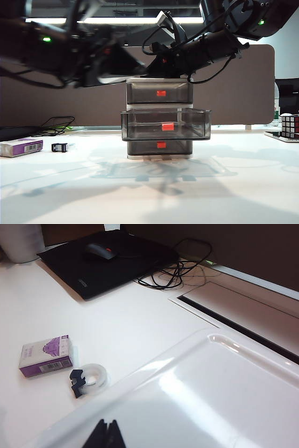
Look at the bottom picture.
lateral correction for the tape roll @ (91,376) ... Left.
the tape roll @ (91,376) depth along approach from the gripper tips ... 194 millimeters.
